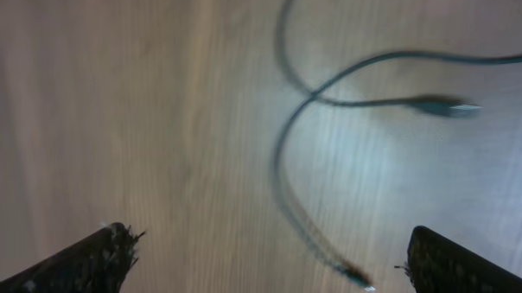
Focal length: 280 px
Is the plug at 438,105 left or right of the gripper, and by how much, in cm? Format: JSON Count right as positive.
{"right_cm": 13.3}

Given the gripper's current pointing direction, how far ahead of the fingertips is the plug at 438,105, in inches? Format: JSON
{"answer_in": 5.7}

